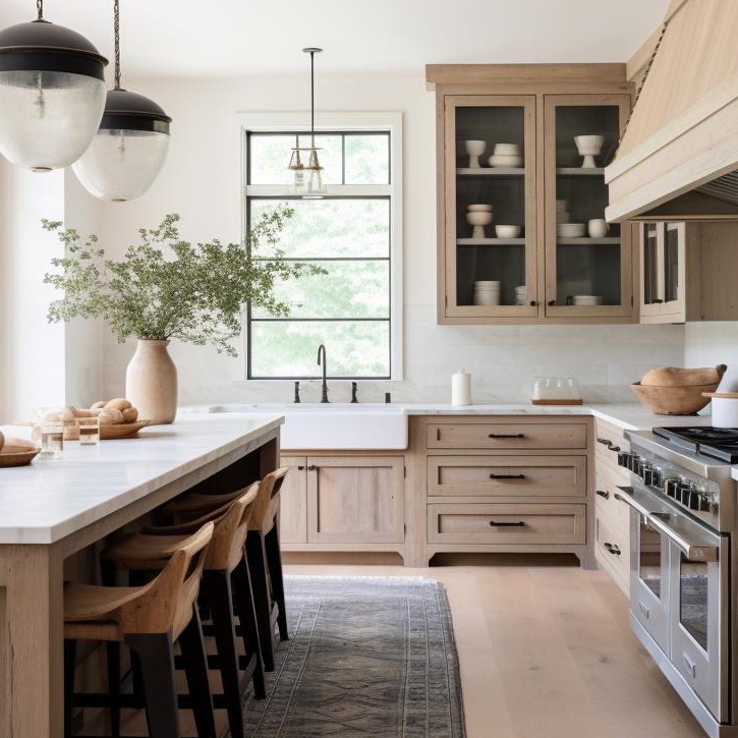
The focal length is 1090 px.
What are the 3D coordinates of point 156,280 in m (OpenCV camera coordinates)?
(-0.77, -0.32, 3.94)

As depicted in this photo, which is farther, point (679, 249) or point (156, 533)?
point (679, 249)

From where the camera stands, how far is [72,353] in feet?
19.8

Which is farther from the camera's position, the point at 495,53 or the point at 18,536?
the point at 495,53

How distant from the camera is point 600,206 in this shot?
611 centimetres

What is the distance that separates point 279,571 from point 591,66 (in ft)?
11.2

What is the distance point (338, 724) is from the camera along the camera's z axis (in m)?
3.39

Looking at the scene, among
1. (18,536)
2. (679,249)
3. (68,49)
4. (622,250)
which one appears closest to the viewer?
(18,536)

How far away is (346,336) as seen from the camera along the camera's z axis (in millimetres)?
6616

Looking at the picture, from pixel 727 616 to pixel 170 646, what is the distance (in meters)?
1.59

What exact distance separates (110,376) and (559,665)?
3.56 metres

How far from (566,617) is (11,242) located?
3487 mm

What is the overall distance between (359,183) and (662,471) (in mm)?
3356

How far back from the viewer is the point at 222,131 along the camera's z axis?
21.3 ft

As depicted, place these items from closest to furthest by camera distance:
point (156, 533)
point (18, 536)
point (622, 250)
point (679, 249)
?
point (18, 536) < point (156, 533) < point (679, 249) < point (622, 250)

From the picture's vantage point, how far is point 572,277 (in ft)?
20.0

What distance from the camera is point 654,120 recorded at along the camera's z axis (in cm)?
395

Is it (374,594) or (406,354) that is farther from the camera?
(406,354)

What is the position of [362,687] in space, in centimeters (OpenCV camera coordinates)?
(-2, 111, 377)

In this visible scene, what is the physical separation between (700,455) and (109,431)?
6.30 ft

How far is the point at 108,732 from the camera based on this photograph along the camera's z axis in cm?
322

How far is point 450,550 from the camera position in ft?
19.3

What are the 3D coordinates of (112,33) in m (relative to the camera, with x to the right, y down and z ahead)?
(-1.30, -1.70, 5.53)
